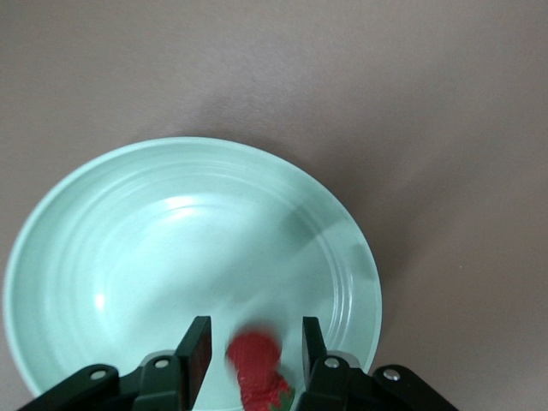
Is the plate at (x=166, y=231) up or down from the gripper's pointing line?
Up
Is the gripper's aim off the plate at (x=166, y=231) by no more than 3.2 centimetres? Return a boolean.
False
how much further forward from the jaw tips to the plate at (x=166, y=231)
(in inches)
About 1.1 inches
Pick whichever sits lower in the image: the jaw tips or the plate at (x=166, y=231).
The jaw tips
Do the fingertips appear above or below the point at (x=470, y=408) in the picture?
Above
